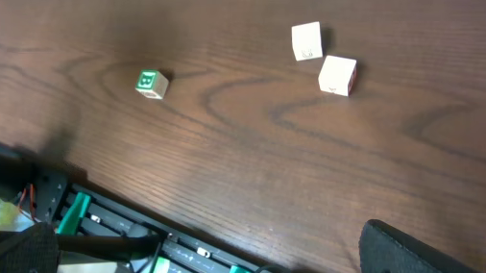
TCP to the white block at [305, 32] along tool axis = 29.3 cm
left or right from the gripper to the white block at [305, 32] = right
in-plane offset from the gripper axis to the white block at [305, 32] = 11.3 cm right / 2.8 cm up
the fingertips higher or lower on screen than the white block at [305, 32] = lower
